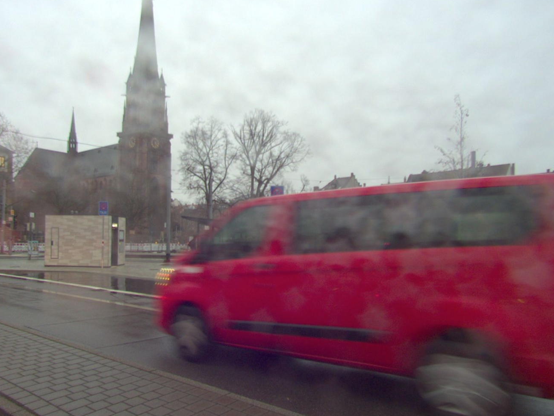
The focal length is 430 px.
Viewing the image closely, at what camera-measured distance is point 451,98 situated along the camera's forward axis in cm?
372

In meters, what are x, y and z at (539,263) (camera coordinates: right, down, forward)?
(1.87, 0.40, 3.33)

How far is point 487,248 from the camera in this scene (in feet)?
11.5

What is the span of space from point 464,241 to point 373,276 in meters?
0.77

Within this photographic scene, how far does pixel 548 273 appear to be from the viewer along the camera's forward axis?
3.30 m

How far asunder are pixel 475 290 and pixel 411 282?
464 millimetres

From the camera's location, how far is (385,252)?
388 centimetres

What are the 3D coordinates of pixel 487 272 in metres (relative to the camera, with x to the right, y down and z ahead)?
(1.59, 0.48, 3.48)

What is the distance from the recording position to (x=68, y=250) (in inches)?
870

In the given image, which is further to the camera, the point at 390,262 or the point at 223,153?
the point at 223,153

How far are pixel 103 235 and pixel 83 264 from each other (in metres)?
4.42

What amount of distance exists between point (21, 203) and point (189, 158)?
26546 millimetres

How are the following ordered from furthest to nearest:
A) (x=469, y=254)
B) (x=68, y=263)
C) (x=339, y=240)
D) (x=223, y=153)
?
(x=223, y=153)
(x=68, y=263)
(x=339, y=240)
(x=469, y=254)

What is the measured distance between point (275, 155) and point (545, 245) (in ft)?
210

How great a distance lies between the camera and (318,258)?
4196 millimetres

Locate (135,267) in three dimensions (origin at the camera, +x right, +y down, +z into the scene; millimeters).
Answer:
(-8379, 3394, 24310)

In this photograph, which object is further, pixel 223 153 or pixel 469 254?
pixel 223 153

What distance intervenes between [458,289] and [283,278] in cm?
155

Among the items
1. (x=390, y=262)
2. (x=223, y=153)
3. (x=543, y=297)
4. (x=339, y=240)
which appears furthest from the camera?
(x=223, y=153)

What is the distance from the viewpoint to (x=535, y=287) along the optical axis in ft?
10.9

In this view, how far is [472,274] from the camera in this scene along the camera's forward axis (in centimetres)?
353

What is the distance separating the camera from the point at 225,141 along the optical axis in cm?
6696
